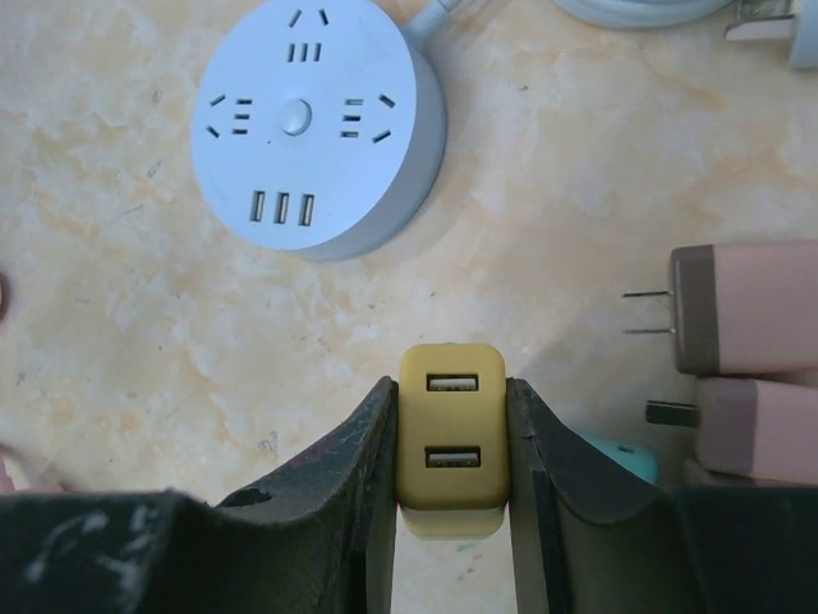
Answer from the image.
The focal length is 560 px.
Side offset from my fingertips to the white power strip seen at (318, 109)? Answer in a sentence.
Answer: The left-right offset of the white power strip seen at (318, 109) with respect to the end effector is 5.8cm to the left.
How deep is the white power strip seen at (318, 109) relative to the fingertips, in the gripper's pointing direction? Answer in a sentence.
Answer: Only counting the approach direction, the white power strip seen at (318, 109) is forward of the fingertip plane by 12.1cm.
